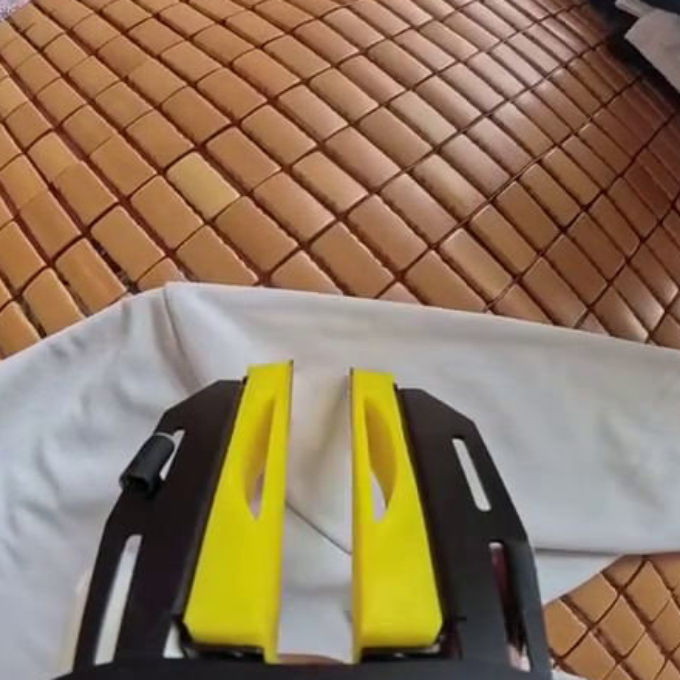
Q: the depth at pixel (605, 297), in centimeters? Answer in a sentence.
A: Pixel (605, 297) lies at roughly 23.2 centimeters from the camera.
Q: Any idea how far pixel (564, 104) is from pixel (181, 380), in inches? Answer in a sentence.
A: The distance separating pixel (564, 104) and pixel (181, 380) is roughly 12.3 inches.
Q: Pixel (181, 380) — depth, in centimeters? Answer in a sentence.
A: From where the picture was taken, pixel (181, 380) is about 18.9 centimeters away.
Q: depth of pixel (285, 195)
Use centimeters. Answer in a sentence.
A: Pixel (285, 195) sits 22.1 centimeters from the camera.
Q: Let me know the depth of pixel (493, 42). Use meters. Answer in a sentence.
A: Seen from the camera, pixel (493, 42) lies at a depth of 0.273 meters.
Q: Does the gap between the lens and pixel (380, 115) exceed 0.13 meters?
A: yep
